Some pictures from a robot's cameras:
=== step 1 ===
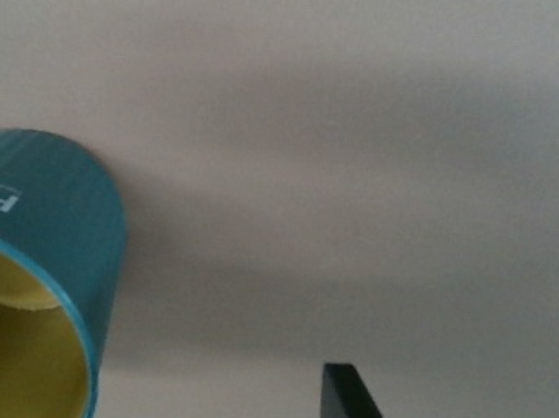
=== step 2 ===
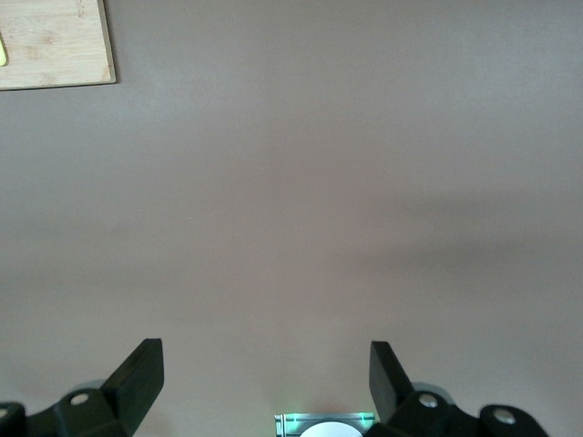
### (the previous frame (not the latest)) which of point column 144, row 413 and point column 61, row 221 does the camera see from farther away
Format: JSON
{"result": "point column 144, row 413"}

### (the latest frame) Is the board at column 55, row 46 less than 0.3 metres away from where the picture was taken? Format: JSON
{"result": false}

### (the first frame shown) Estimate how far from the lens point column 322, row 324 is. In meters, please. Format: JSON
{"result_m": 0.259}

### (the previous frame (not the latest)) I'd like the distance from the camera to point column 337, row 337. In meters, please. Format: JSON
{"result_m": 0.262}

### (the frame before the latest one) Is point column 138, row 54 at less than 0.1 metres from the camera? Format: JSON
{"result": false}

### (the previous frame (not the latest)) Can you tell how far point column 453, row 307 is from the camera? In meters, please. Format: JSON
{"result_m": 0.263}

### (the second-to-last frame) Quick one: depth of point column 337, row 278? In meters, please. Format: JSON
{"result_m": 0.252}

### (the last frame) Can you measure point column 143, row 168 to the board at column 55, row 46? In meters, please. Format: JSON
{"result_m": 0.212}

